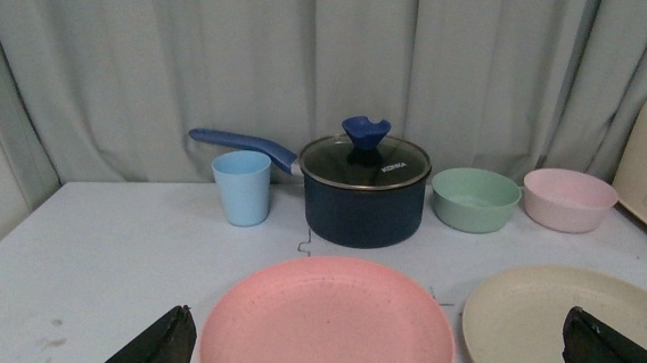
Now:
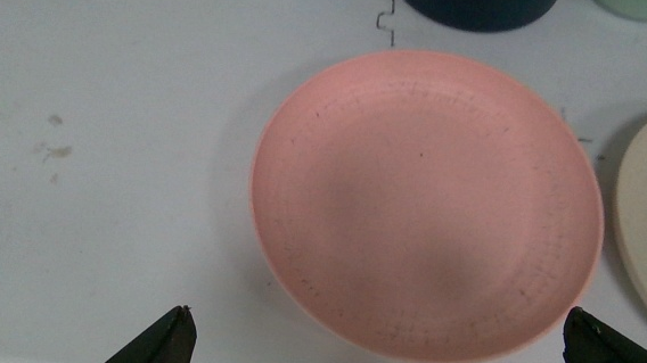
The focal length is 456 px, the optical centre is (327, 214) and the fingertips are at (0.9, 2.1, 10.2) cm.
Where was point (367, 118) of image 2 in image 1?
[289, 303]
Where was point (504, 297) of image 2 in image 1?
out of view
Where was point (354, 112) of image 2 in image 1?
[280, 299]
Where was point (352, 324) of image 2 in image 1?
out of view
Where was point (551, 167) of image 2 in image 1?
[422, 321]
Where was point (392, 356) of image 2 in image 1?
out of view
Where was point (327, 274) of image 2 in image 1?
out of view
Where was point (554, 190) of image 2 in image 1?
[425, 335]
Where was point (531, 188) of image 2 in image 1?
[410, 335]
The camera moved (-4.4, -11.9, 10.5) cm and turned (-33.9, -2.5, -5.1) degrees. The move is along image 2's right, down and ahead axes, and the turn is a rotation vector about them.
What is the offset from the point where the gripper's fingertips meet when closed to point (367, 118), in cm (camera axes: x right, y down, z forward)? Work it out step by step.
Match in image 1: (289, 303)
Lens distortion: small
Corrected for the turn = (289, 303) rotated by (33.9, 2.5, 5.1) degrees = (312, 19)
Shift in y = 19 - 118 = -99 px
Pixels from centre = 19 - 214 = -195 px
Depth = (focal length * move down - pixels from centre * move ahead) / shift = (456 * (-11.9) - (-195) * 10.5) / (-99) = (-5426.4 - (-2047.5)) / (-99) = -3378.9 / (-99) = 34.1 cm
Right of the camera = (x - centre x) * depth / focal length = (367 - 327) * 34.1 / 456 = 3.0 cm
Down from the camera = (y - centre y) * depth / focal length = (118 - 214) * 34.1 / 456 = -7.2 cm
From the fingertips = (right, down, depth) - fingertips = (3.0, -7.2, 34.1) - (0.9, 2.1, 10.2) = (2.1, -9.3, 23.9) cm
Would closing now pinch that exact spot? no
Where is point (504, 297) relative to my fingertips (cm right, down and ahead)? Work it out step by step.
Match in image 1: out of view, so can't triangulate
Estimated depth ≈ 28.7 cm
Right of the camera = (x - centre x) * depth / focal length = (504 - 327) * 28.7 / 456 = 11.1 cm
Down from the camera = (y - centre y) * depth / focal length = (297 - 214) * 28.7 / 456 = 5.2 cm
From the fingertips = (right, down, depth) - fingertips = (11.1, 5.2, 28.7) - (0.9, 2.1, 10.2) = (10.2, 3.1, 18.5) cm
Would closing now pinch that exact spot? no
